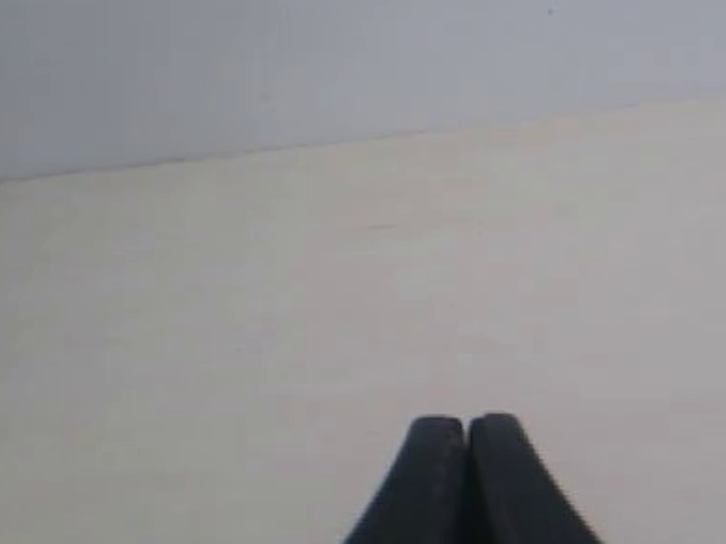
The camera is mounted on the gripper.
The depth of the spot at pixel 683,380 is 16.2in.
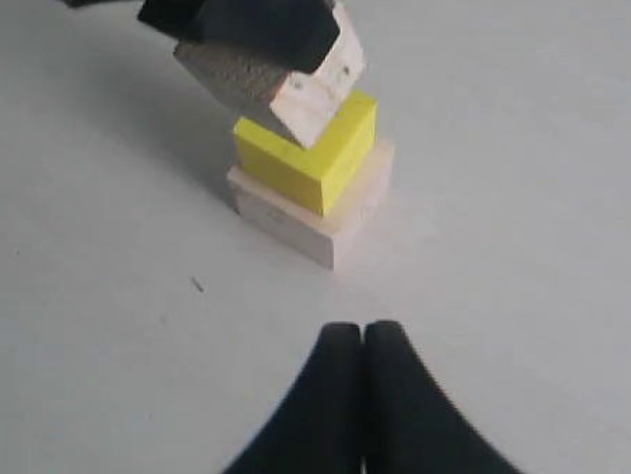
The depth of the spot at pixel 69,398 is 18.9in.
